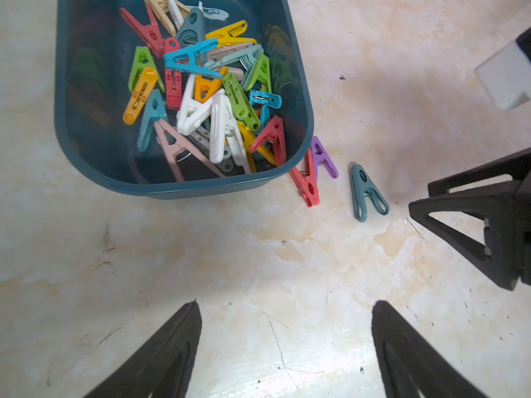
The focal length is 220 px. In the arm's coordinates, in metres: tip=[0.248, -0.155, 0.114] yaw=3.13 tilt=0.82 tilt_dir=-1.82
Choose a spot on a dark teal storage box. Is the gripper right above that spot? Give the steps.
Dark teal storage box: at (98, 42)
Going straight down, the gripper lands at: (252, 295)
Error right in the image ≈ -0.133 m
Error up in the image ≈ 0.178 m
Image right, in the arm's axes = (cos(yaw), sin(yaw)) = (cos(3.13), sin(3.13)) = (-1.000, 0.012)
Image up, in the arm's axes = (-sin(yaw), cos(yaw)) = (-0.012, -1.000)
Move = error right * image right + error up * image up = -0.133 * (-1.000, 0.012) + 0.178 * (-0.012, -1.000) = (0.131, -0.180) m
Goal = tip + move = (0.248, -0.155) + (0.131, -0.180) = (0.379, -0.335) m
Distance to move = sqrt(0.131^2 + (-0.180)^2) = 0.223 m
Lined up (within 0.02 m)? 0.223 >= 0.02, so no
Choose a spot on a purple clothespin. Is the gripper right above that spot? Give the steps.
Purple clothespin: at (321, 156)
Going straight down, the gripper lands at: (252, 295)
Error right in the image ≈ 0.066 m
Error up in the image ≈ 0.125 m
Image right, in the arm's axes = (cos(yaw), sin(yaw)) = (cos(3.13), sin(3.13)) = (-1.000, 0.012)
Image up, in the arm's axes = (-sin(yaw), cos(yaw)) = (-0.012, -1.000)
Move = error right * image right + error up * image up = 0.066 * (-1.000, 0.012) + 0.125 * (-0.012, -1.000) = (-0.068, -0.124) m
Goal = tip + move = (0.248, -0.155) + (-0.068, -0.124) = (0.180, -0.279) m
Distance to move = sqrt((-0.068)^2 + (-0.124)^2) = 0.141 m
Lined up (within 0.02 m)? 0.141 >= 0.02, so no
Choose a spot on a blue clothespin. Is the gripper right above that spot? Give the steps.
Blue clothespin: at (363, 188)
Going straight down, the gripper lands at: (252, 295)
Error right in the image ≈ 0.111 m
Error up in the image ≈ 0.095 m
Image right, in the arm's axes = (cos(yaw), sin(yaw)) = (cos(3.13), sin(3.13)) = (-1.000, 0.012)
Image up, in the arm's axes = (-sin(yaw), cos(yaw)) = (-0.012, -1.000)
Move = error right * image right + error up * image up = 0.111 * (-1.000, 0.012) + 0.095 * (-0.012, -1.000) = (-0.112, -0.094) m
Goal = tip + move = (0.248, -0.155) + (-0.112, -0.094) = (0.136, -0.249) m
Distance to move = sqrt((-0.112)^2 + (-0.094)^2) = 0.146 m
Lined up (within 0.02 m)? 0.146 >= 0.02, so no
